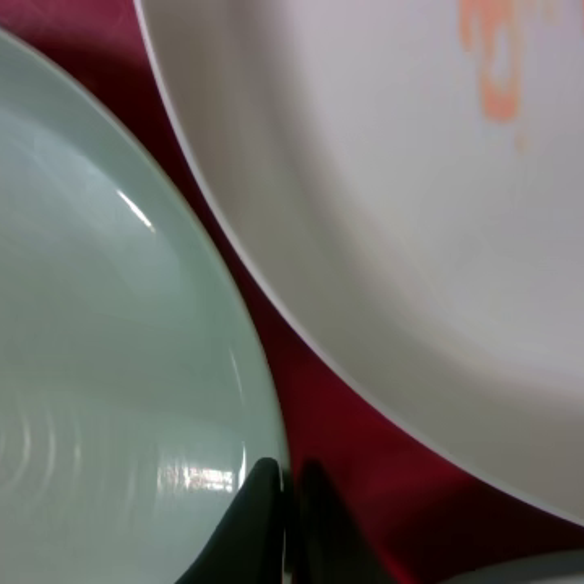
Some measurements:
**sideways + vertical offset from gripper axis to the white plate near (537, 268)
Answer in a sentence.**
To line the gripper up with the white plate near (537, 268) in its own frame, it should move 44 mm to the right and 36 mm up.

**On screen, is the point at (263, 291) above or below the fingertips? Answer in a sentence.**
In the image, the point at (263, 291) is above the fingertips.

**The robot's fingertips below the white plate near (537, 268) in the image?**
Yes.

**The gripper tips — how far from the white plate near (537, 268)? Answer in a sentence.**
The straight-line distance between the gripper tips and the white plate near (537, 268) is 59 mm.

